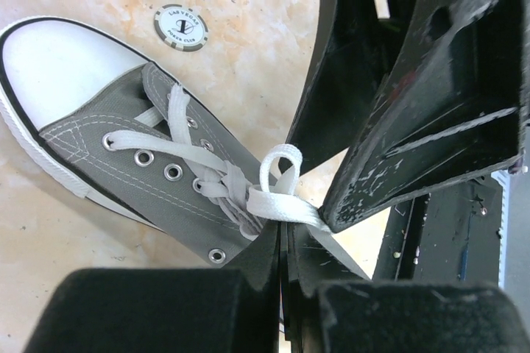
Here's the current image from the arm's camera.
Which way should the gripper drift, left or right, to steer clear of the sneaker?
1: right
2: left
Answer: 1
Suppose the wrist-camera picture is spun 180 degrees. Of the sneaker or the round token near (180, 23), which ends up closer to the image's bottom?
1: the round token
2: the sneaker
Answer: 1
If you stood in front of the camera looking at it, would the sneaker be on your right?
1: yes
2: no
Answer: 1
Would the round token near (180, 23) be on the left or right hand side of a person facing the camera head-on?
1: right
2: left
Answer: 1
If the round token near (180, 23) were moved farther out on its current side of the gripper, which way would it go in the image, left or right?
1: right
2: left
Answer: 2
